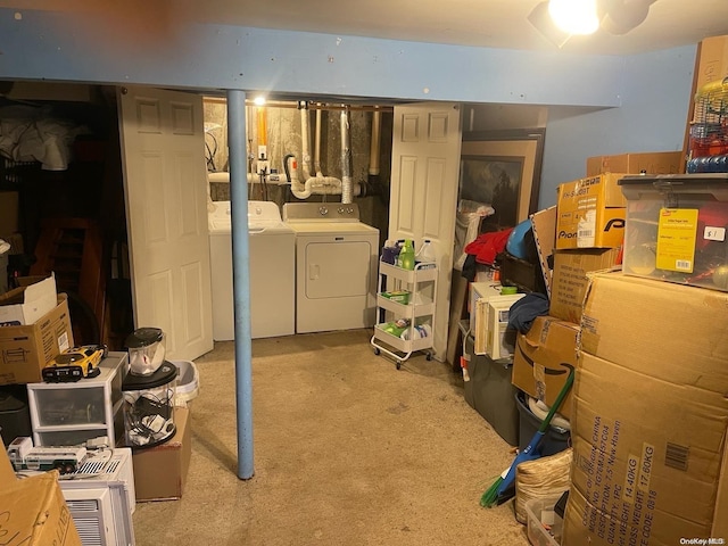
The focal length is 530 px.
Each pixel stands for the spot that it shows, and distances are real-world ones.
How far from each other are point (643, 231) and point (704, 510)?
75 cm

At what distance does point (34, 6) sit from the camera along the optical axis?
171 centimetres

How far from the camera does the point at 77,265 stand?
10.8 feet

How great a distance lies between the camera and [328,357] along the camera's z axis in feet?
12.4

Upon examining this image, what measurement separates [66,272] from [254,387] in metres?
1.36

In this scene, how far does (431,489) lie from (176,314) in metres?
1.98

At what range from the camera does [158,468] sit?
2.20 meters

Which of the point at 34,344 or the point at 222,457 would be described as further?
the point at 222,457

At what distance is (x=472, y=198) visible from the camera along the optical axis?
3854 mm

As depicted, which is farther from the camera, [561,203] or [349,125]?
[349,125]

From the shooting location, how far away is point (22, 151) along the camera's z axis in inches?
124

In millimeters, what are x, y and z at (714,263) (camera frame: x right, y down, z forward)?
(889, -25, 1344)

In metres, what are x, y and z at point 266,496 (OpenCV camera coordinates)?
(-0.42, 0.96, 2.28)

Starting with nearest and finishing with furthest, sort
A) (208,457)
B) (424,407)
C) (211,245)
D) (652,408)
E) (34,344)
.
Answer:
1. (652,408)
2. (34,344)
3. (208,457)
4. (424,407)
5. (211,245)

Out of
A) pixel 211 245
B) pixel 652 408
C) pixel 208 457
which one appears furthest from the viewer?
pixel 211 245

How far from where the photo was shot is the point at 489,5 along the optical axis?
162 centimetres

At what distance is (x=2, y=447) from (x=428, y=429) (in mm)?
2071

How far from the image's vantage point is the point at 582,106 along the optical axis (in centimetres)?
254

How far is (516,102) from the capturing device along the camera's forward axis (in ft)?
7.79

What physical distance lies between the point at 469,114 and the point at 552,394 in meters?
2.34

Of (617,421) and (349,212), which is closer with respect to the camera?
(617,421)

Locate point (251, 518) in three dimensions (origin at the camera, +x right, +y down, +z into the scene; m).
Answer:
(-0.45, 0.99, 2.14)

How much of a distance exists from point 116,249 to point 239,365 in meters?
1.72
